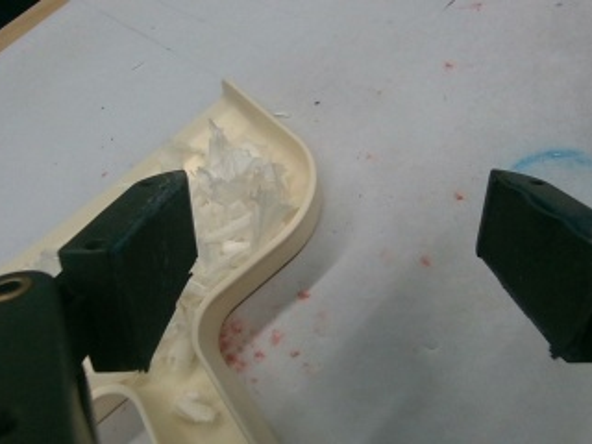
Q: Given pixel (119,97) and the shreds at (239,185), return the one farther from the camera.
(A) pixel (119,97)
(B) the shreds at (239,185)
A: A
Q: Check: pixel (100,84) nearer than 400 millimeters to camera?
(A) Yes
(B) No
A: A
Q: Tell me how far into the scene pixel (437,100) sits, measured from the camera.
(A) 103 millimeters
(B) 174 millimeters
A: B
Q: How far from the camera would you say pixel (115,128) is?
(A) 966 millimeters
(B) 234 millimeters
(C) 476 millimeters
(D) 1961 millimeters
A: B
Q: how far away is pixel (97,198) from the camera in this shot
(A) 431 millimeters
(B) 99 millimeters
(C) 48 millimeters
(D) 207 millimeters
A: D
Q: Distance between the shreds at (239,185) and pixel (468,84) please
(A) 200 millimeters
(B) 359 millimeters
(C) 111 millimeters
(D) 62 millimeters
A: C
